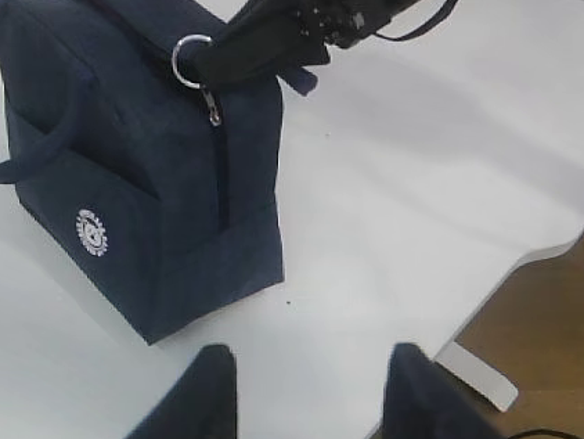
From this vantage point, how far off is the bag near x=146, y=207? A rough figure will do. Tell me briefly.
It's roughly 0.43 m from the lens.
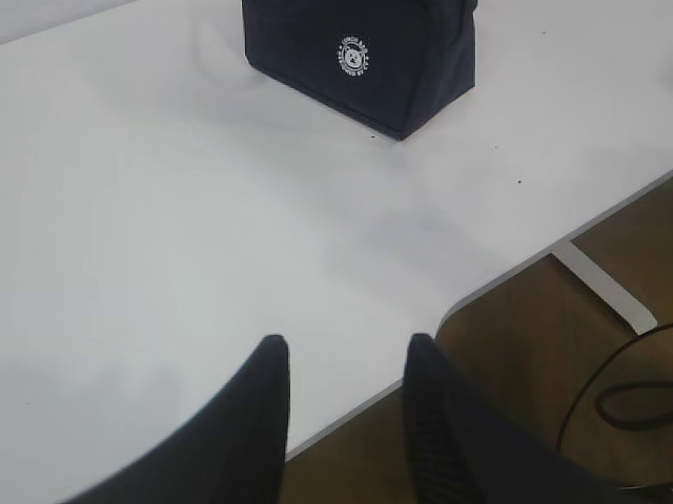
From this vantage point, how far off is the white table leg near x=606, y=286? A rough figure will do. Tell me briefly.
It's roughly 1.16 m from the lens.
